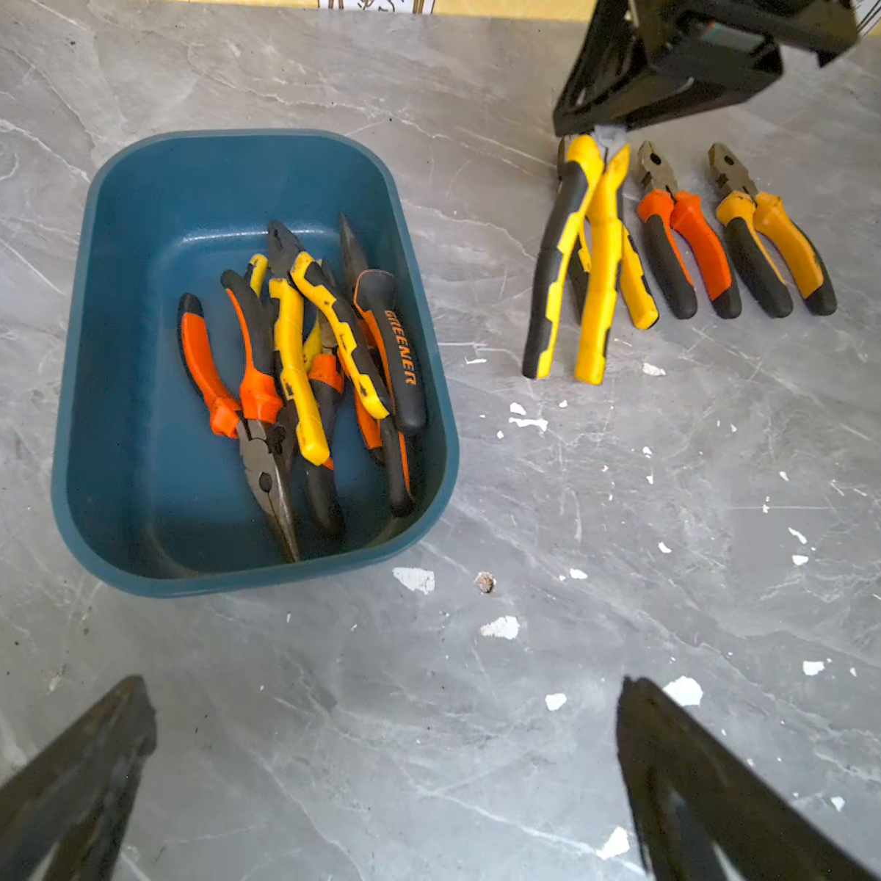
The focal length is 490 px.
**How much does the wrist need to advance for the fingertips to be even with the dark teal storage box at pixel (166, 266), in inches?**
10.3 in

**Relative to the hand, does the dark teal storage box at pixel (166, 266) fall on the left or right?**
left

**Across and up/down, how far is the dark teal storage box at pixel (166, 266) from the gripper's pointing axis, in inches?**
left 5.3 in / up 1.2 in

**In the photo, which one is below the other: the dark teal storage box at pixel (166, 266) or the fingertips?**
the fingertips

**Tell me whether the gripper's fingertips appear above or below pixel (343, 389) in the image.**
below

